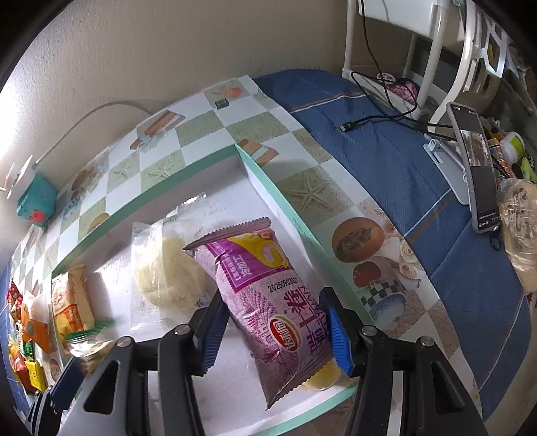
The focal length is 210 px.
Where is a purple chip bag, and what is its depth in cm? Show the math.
Pixel: (255, 268)
Endpoints: (234, 323), (306, 286)
Span in the image = √((306 - 234)² + (323 - 286)²) = 81 px
Actual span ≈ 4.1 cm
Distance from the camera = focal length × actual span / span in the image = 210 × 4.1 / 81 = 10.6 cm
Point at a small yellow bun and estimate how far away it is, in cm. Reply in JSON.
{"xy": [322, 379], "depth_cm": 9.9}
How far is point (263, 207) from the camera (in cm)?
19.2
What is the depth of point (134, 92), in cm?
23.8
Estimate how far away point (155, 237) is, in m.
0.136
